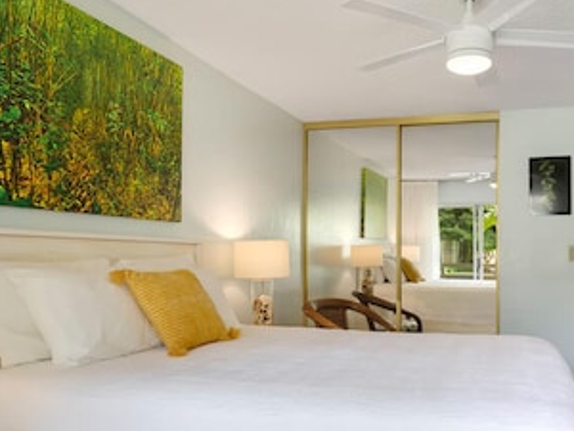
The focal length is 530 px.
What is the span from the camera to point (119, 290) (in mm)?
2302

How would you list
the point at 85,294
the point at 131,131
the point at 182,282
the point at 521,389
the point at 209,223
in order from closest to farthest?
the point at 521,389 → the point at 85,294 → the point at 182,282 → the point at 131,131 → the point at 209,223

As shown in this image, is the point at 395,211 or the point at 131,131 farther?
the point at 395,211

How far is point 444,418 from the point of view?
1.27 m

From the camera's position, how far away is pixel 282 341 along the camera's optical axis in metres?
2.51

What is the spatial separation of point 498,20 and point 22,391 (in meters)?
2.21

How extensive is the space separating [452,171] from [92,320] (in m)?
3.50

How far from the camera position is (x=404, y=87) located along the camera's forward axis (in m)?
3.92

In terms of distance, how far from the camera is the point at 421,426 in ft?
4.19

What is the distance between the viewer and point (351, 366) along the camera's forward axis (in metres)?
1.91

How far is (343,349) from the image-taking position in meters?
2.27

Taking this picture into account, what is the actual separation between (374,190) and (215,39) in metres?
2.15

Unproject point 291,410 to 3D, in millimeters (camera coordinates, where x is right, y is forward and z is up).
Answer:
(15, 1435, -544)

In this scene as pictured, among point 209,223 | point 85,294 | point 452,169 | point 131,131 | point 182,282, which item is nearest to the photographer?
point 85,294

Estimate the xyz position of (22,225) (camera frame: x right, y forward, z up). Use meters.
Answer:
(-1.06, 2.42, -0.06)

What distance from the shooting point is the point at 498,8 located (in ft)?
8.24

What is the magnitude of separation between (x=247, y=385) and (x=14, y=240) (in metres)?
1.19

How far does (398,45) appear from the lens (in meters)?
3.15

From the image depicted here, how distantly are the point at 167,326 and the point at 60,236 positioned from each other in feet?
2.04

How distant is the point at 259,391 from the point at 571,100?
3642 millimetres

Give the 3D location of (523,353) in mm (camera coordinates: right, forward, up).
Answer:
(995, 2048, -577)

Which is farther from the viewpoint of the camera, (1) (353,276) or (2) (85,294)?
(1) (353,276)

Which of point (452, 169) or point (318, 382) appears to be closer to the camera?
point (318, 382)
